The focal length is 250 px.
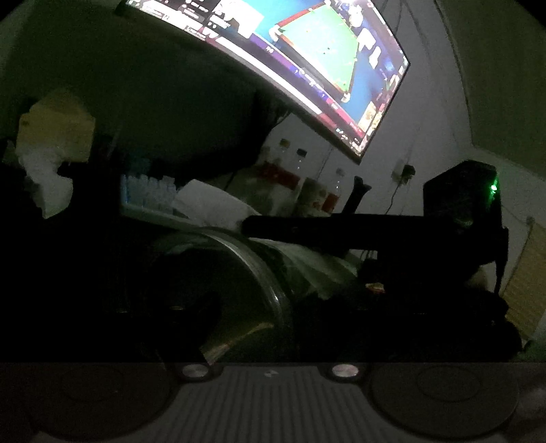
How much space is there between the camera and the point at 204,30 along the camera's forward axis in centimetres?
24.3

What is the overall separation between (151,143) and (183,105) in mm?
101

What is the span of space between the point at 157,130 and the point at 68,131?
20.9 centimetres

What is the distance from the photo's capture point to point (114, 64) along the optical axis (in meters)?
0.360

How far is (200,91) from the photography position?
1.520 feet

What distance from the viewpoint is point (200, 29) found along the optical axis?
239mm

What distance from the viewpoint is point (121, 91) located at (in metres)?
0.394

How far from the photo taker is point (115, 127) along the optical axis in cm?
41.9

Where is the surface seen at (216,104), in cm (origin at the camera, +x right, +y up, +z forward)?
(-11.6, 26.5, 49.0)

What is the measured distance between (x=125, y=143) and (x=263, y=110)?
1.025 ft

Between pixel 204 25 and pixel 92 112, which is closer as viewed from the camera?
pixel 204 25

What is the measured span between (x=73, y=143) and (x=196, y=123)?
0.871 ft

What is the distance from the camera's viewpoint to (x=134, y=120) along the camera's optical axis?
0.432m

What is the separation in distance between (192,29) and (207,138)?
28.9 centimetres

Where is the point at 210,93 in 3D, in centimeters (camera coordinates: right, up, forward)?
(-12.7, 28.6, 47.4)

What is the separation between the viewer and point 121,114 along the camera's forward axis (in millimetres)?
413

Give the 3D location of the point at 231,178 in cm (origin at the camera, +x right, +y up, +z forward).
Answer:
(-9.2, 11.7, 57.7)

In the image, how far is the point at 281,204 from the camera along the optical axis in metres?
0.670

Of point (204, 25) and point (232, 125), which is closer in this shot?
point (204, 25)

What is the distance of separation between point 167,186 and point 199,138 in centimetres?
14.1
